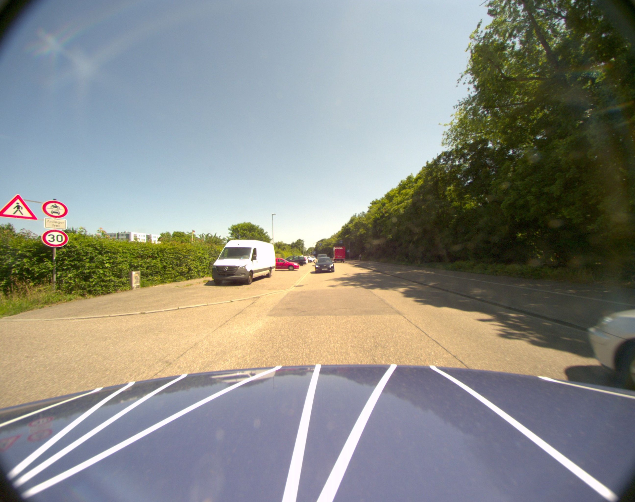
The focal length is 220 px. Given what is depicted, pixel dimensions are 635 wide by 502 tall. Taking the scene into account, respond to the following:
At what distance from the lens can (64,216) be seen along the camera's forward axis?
25.2 feet

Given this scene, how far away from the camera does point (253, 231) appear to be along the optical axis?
53.8 metres

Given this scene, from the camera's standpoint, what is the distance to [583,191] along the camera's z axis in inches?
314

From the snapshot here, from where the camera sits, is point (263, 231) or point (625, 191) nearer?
point (625, 191)

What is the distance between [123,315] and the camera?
6307 millimetres

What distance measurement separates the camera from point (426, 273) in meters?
12.6

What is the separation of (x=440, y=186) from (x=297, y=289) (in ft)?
59.9

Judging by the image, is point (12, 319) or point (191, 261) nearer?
point (12, 319)

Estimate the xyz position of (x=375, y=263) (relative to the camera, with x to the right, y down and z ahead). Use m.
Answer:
(5.87, 1.04, 23.23)

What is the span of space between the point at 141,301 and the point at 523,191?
50.9ft

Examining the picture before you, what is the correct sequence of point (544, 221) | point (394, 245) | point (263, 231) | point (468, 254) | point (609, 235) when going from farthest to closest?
point (263, 231) > point (394, 245) > point (468, 254) > point (544, 221) > point (609, 235)

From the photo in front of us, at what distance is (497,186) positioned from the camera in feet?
37.9

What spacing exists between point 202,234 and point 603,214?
44.9m

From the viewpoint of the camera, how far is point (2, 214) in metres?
6.49

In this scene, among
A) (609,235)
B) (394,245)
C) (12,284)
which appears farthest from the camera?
(394,245)

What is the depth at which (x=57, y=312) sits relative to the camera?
6.65 m

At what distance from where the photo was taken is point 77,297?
7.96m

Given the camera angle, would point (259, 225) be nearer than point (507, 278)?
No

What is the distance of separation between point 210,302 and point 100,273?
480cm

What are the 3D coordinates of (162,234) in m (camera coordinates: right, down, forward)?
(-36.73, -4.43, 52.54)

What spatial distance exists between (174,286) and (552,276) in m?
16.9

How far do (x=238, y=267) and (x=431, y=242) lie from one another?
1838cm

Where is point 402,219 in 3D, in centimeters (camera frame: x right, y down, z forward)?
(946, -381, 2510)
